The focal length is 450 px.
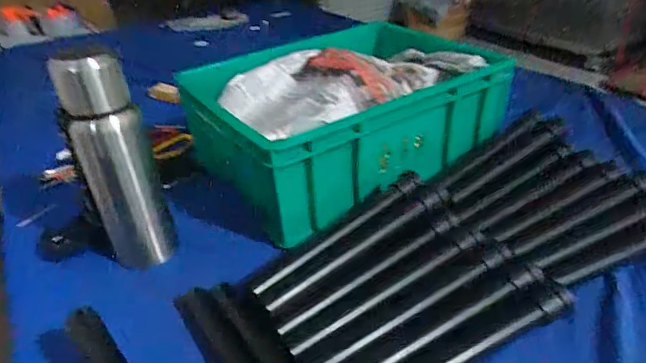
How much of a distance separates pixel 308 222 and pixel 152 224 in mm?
181

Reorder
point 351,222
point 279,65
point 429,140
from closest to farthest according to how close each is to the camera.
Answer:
point 351,222 < point 429,140 < point 279,65

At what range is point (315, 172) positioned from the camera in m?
0.503

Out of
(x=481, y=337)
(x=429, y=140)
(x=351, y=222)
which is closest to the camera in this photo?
(x=481, y=337)

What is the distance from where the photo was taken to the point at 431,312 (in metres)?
0.422

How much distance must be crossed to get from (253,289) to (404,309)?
14.7 cm

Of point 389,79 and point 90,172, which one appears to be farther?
point 389,79

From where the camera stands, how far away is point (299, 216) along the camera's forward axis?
537 mm

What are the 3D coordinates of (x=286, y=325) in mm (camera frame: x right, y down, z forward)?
(-34, 134, 415)

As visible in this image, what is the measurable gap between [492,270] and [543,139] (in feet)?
0.829

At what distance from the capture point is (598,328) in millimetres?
403

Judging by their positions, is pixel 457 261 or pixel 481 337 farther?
pixel 457 261

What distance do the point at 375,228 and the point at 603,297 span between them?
0.231 meters

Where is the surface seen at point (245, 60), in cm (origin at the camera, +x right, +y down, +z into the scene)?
(-12.0, -18.7, 69.0)

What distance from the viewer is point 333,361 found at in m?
0.386

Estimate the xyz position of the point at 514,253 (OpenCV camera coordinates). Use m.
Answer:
(0.206, 0.077, 0.482)

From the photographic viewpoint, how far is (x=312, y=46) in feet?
2.365

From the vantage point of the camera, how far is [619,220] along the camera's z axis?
511 millimetres

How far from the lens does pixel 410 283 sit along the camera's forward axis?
1.490ft

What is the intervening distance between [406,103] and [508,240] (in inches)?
7.62

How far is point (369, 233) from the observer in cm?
48.7

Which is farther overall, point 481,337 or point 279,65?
point 279,65

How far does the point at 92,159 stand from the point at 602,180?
60.2 cm
